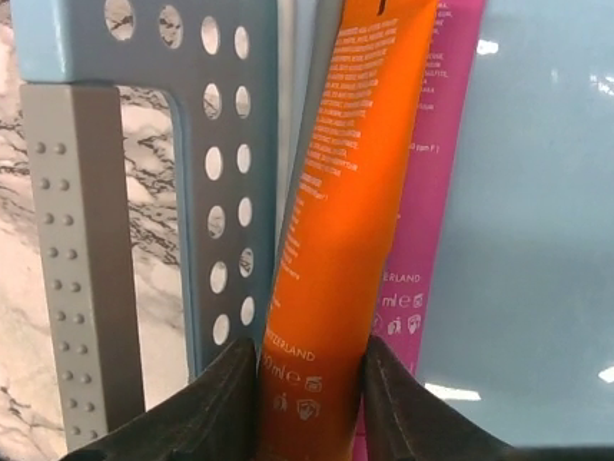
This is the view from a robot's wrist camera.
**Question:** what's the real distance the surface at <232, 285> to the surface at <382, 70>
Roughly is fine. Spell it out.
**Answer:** sixty-nine millimetres

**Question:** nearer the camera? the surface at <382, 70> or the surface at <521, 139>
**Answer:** the surface at <382, 70>

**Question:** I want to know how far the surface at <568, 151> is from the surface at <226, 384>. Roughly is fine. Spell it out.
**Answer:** one hundred nine millimetres

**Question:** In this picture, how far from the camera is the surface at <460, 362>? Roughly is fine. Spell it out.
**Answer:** one hundred seventy-one millimetres

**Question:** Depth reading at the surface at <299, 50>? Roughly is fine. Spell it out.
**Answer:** one hundred sixty-nine millimetres

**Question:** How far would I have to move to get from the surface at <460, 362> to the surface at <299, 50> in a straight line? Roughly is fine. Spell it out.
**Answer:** one hundred six millimetres

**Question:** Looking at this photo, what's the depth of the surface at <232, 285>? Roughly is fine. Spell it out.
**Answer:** one hundred fifty-two millimetres

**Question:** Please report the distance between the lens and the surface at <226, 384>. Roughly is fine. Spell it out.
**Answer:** one hundred five millimetres

